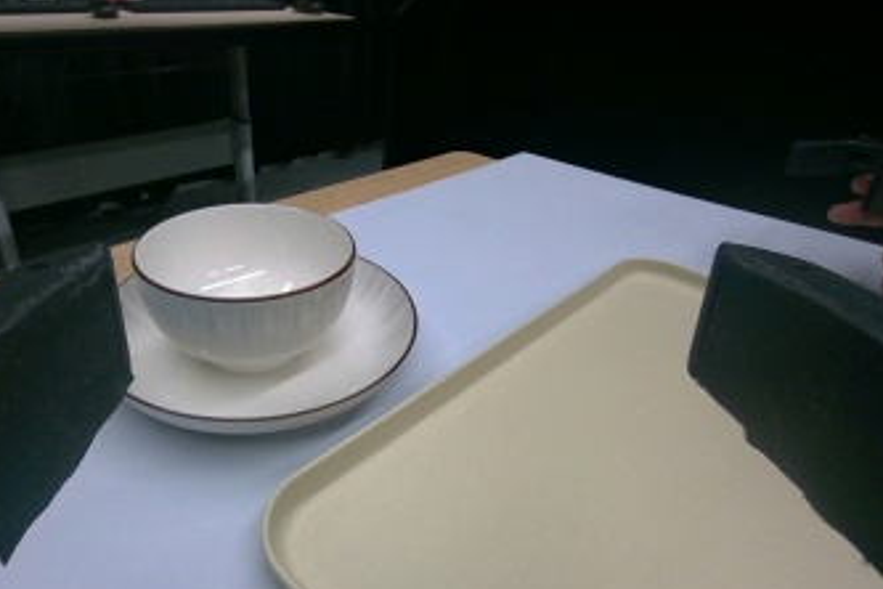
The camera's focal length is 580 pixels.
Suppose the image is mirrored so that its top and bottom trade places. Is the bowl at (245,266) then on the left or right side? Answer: Left
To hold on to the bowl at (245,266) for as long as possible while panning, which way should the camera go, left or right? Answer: Left
